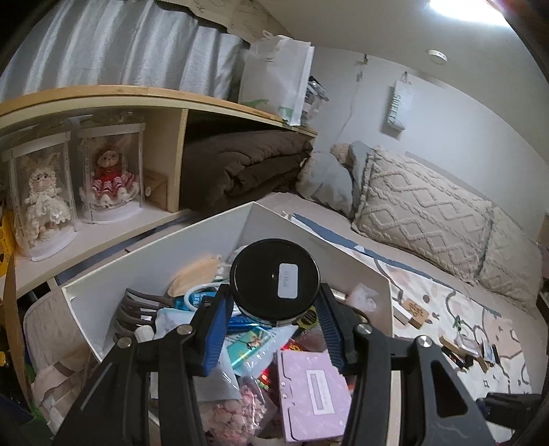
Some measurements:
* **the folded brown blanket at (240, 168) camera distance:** 50.2 centimetres
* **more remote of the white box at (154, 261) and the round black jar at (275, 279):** the white box
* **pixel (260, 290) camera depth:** 10.2 centimetres
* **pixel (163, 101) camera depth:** 29.8 centimetres
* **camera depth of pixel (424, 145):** 91.6 centimetres
